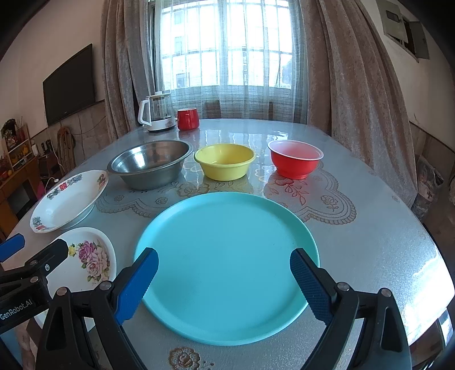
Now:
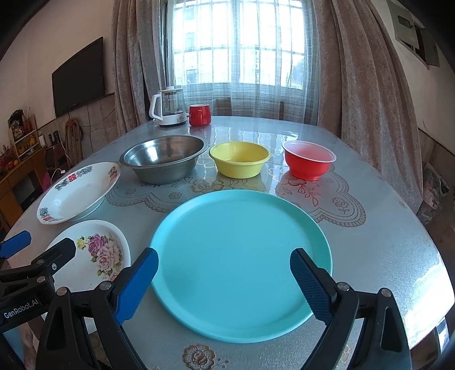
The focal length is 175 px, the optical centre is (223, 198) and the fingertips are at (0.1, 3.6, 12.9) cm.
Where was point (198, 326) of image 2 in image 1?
[184, 330]
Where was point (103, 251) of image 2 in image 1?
[92, 257]
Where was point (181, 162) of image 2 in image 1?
[166, 166]
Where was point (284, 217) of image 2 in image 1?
[272, 218]
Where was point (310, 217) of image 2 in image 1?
[296, 217]
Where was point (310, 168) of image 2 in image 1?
[297, 167]
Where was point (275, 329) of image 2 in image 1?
[261, 331]
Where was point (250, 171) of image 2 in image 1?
[236, 173]
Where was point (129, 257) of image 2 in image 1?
[115, 263]
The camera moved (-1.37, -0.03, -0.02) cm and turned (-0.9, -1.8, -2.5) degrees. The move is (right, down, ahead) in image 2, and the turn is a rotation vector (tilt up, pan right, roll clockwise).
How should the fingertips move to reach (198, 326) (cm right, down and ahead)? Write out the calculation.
In image 1: (184, 330)
Lens distortion: too large to triangulate
Estimated depth ~ 11.3 cm
Right of the camera ~ -2.0 cm
Down from the camera ~ 10.4 cm
From the fingertips = (right, down, depth) - fingertips = (-2.0, 10.4, 11.3) - (0.1, 3.6, 12.9) = (-2.1, 6.8, -1.6) cm
Between the fingers? no
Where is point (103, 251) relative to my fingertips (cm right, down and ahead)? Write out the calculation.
In image 1: (92, 257)
Lens distortion: too large to triangulate
Estimated depth ~ 17.0 cm
Right of the camera ~ -14.8 cm
Down from the camera ~ 6.5 cm
From the fingertips = (right, down, depth) - fingertips = (-14.8, 6.5, 17.0) - (0.1, 3.6, 12.9) = (-14.9, 2.9, 4.1) cm
Between the fingers? no
